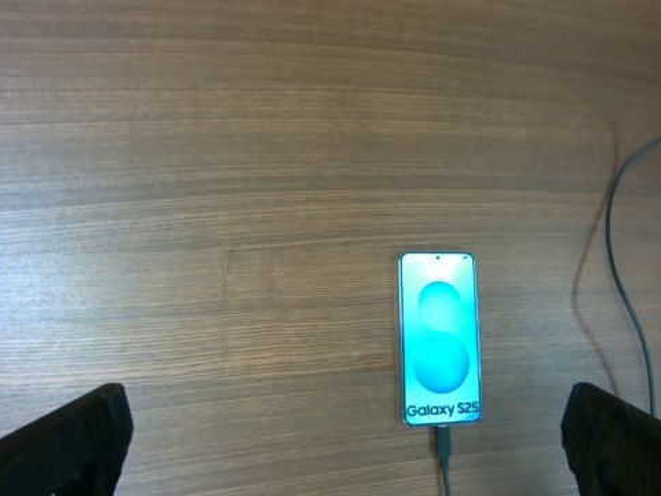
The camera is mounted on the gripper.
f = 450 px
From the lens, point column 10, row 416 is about thirty-three centimetres away.
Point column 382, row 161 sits forty-one centimetres from the camera.
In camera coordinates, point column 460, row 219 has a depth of forty-one centimetres.
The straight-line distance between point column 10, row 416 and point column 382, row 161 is thirty-five centimetres.
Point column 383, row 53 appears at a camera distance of forty-two centimetres.
